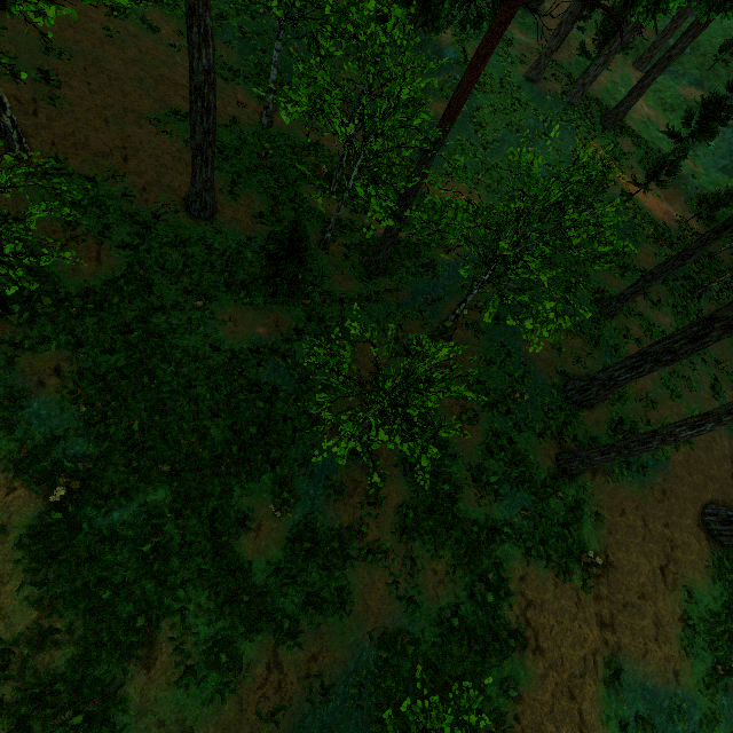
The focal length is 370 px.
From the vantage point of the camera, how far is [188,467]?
10.1 metres

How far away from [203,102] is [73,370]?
8.52 m

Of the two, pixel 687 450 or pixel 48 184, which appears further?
pixel 687 450

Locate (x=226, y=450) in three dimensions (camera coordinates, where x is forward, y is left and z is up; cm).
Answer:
(1053, 403, -242)

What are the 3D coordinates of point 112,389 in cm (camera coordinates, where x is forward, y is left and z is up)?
(1033, 715, -66)

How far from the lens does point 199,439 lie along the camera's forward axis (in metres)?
10.5

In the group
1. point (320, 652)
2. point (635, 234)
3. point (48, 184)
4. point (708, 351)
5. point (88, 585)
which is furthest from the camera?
point (635, 234)

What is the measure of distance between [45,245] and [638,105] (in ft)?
139

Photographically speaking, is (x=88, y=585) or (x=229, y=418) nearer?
(x=88, y=585)

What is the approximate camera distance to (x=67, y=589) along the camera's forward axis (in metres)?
8.01

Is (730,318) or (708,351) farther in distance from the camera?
(708,351)

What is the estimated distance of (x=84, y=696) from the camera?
7398 millimetres

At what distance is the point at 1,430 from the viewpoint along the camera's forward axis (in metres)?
8.82

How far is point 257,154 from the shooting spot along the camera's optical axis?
1698 centimetres

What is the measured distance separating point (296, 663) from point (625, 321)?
19.7m

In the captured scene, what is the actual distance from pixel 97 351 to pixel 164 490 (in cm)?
452

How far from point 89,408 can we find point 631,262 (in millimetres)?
26606

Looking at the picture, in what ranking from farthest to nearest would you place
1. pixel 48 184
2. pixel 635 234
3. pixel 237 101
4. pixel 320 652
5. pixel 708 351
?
1. pixel 635 234
2. pixel 708 351
3. pixel 237 101
4. pixel 48 184
5. pixel 320 652

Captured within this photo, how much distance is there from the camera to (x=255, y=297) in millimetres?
13398

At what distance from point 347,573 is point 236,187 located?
601 inches

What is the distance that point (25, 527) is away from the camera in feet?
27.0

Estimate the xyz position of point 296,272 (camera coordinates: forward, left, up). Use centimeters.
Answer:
(1162, 223, 300)

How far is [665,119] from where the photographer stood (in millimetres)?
31484
